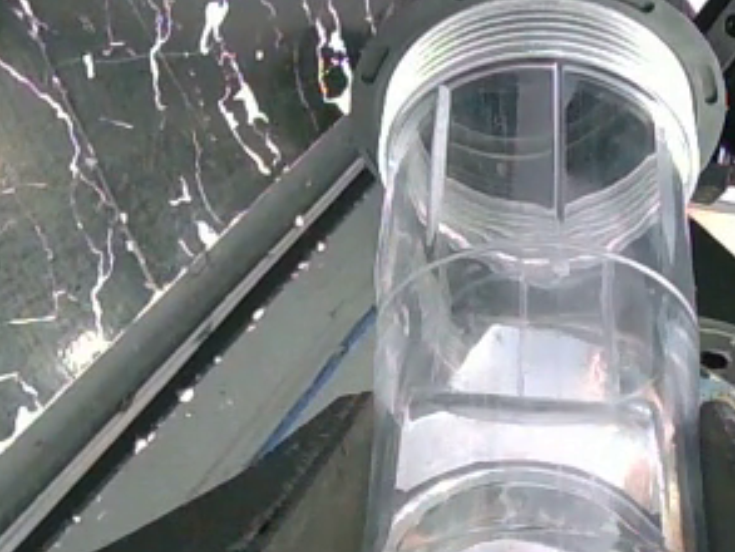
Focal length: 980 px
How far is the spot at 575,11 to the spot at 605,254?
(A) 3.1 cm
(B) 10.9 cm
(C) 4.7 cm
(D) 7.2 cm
C
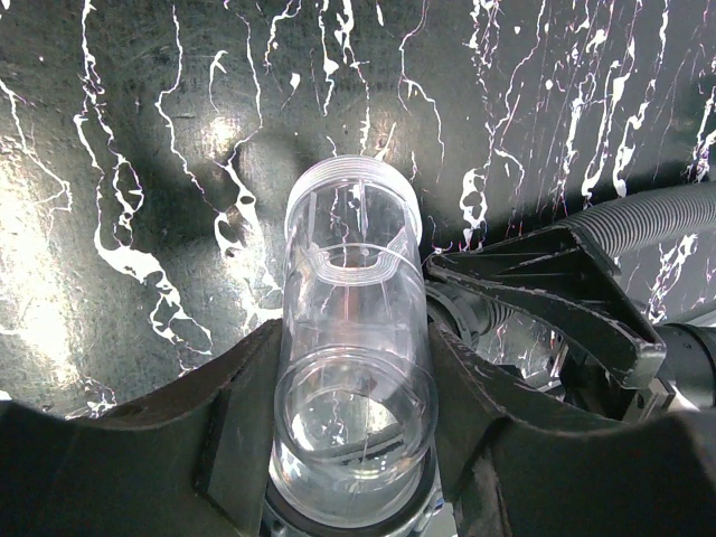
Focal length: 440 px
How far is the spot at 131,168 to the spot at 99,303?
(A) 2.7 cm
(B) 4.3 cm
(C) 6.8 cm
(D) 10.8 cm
C
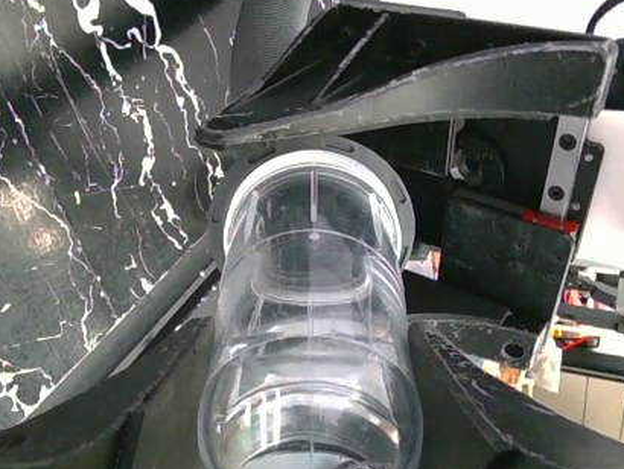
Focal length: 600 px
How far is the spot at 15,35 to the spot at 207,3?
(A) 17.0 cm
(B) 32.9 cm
A
